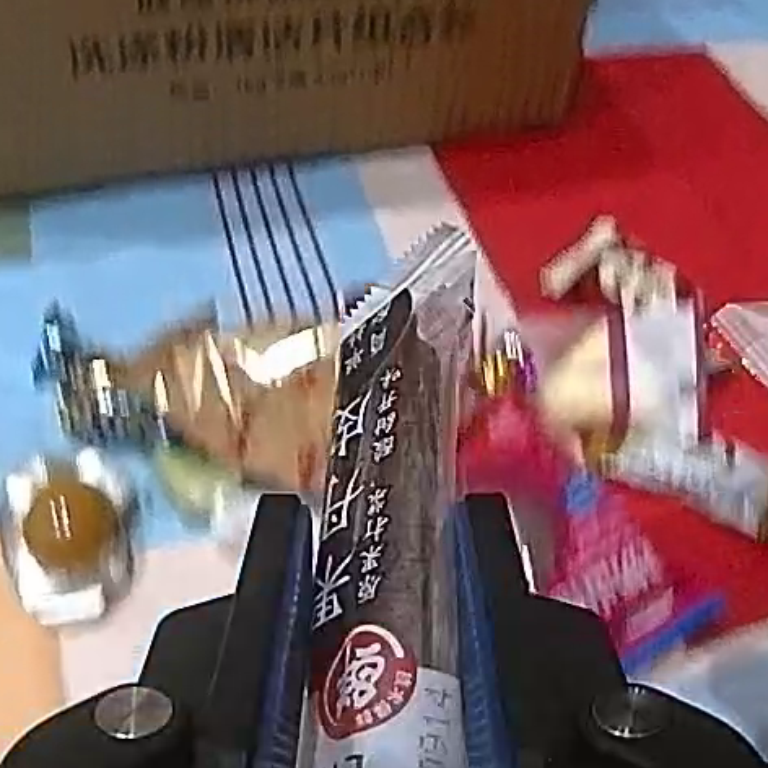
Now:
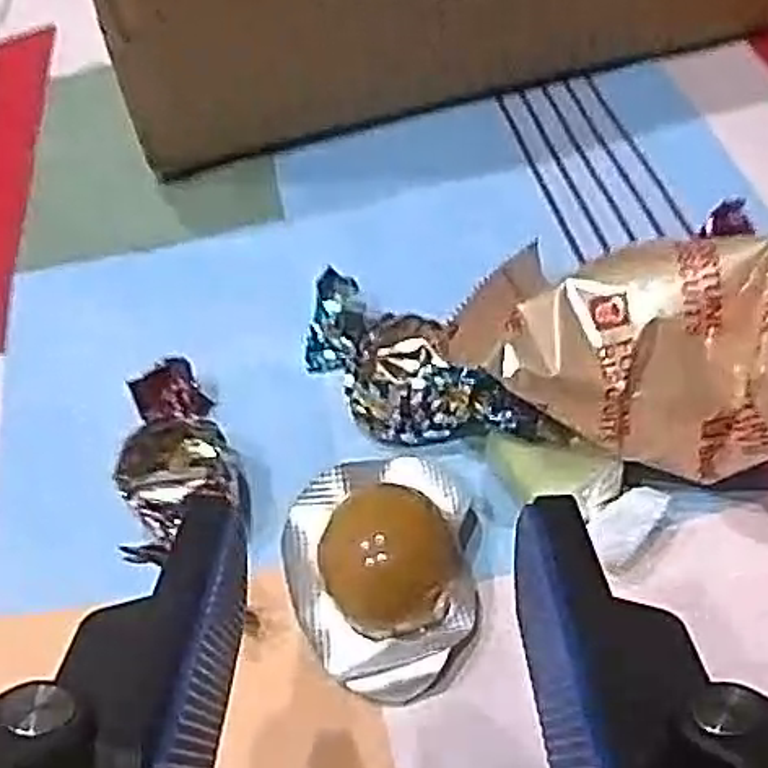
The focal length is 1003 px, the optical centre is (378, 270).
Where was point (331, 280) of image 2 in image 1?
[55, 313]
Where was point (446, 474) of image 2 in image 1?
[119, 470]
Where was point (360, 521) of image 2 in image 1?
[54, 499]
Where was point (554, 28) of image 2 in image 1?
[264, 128]
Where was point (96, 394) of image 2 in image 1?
out of view
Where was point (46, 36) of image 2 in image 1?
out of view
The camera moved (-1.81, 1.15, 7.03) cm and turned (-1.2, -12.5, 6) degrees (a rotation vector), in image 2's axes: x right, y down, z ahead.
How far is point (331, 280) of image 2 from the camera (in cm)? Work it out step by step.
Same point in image 1: (55, 313)
Lens distortion: too large to triangulate
Depth by eye ~ 21.3 cm
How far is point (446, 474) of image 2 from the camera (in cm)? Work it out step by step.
Same point in image 1: (119, 470)
Lens distortion: too large to triangulate
Depth by eye ~ 18.4 cm
